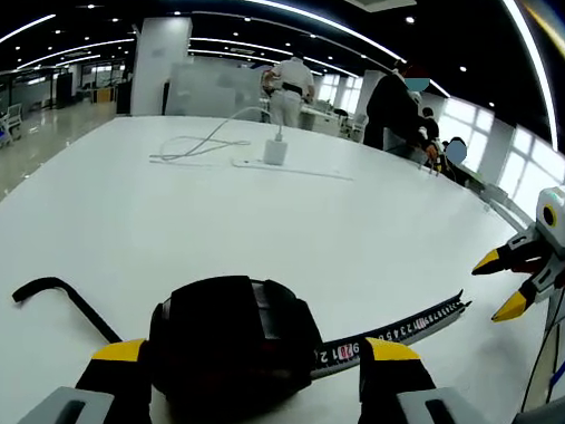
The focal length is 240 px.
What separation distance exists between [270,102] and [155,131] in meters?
2.214

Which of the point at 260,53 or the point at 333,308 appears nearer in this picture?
the point at 333,308

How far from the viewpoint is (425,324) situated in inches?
7.48

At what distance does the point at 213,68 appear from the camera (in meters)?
0.906

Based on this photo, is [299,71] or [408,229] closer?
[408,229]

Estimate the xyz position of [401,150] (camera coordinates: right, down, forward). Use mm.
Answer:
(769, -411, 1349)

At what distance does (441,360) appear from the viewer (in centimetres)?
16.2

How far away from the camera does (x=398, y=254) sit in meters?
0.315

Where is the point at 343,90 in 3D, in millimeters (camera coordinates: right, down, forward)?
(1755, -3414, 5866)

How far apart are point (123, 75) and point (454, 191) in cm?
550.9

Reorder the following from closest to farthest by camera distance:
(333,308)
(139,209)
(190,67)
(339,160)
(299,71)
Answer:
(333,308), (139,209), (339,160), (190,67), (299,71)

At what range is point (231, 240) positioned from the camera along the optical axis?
25.6 cm

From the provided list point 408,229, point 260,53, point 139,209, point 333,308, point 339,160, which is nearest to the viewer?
point 333,308

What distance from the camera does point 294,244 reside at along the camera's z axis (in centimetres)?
27.7

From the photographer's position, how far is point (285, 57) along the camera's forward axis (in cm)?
545.7

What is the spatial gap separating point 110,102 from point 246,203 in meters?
5.557

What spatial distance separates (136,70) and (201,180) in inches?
167.97

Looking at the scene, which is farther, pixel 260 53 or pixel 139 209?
pixel 260 53

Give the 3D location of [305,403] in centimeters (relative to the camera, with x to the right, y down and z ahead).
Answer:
(1.9, 12.7, 12.0)

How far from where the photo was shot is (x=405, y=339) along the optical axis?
0.172 metres

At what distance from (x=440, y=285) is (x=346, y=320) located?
193mm

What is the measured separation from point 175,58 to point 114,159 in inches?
162.59

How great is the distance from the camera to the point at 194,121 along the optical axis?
32.52 inches
